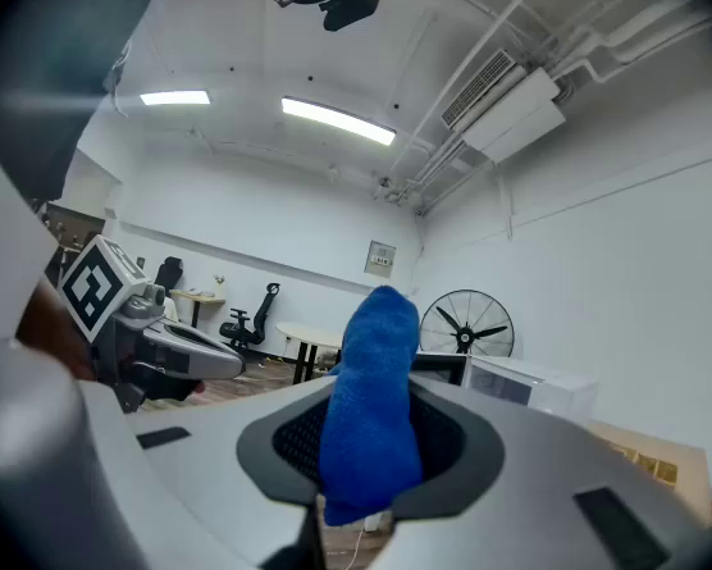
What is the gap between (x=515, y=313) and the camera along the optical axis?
129.5cm

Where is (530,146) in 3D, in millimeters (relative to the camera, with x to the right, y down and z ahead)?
(1720, -1389, 1228)

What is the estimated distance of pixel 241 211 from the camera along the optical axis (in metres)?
2.649

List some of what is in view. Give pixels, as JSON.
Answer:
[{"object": "microwave", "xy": [523, 386]}]

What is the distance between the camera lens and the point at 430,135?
188.6 cm

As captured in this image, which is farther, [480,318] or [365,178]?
[365,178]

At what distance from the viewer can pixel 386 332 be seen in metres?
0.094

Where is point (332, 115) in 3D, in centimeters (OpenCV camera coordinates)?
(-25.7, -162.6, 150.8)

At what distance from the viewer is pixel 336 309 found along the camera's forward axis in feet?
9.730

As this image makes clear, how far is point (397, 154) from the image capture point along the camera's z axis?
7.527 ft

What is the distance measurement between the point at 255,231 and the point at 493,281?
3130mm

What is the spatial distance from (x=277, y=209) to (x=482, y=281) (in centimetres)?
292.2

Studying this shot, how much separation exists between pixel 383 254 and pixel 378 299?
306.6 centimetres

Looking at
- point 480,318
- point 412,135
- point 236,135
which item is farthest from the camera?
point 236,135

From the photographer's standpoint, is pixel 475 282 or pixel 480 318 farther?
pixel 475 282

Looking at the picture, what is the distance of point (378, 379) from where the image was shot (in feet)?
0.254

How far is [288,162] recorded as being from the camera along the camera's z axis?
2.753m

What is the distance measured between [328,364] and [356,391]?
2.589 m
